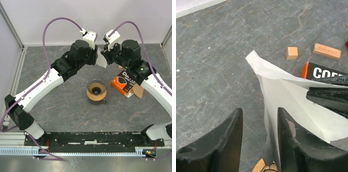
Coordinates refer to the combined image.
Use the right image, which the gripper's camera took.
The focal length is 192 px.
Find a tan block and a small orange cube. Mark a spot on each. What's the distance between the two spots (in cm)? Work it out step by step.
Tan block: at (326, 51), depth ≈ 52.0 cm
Small orange cube: at (292, 53), depth ≈ 49.7 cm
Offset in the image plane ≈ 9.8 cm
Depth offset = 52.0 - 49.7 = 2.3 cm
Total distance = √(offset in the image plane² + depth offset²) = √(9.8² + 2.3²) = 10.1 cm
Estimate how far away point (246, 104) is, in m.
0.47
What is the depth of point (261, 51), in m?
0.52
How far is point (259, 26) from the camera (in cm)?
54.1
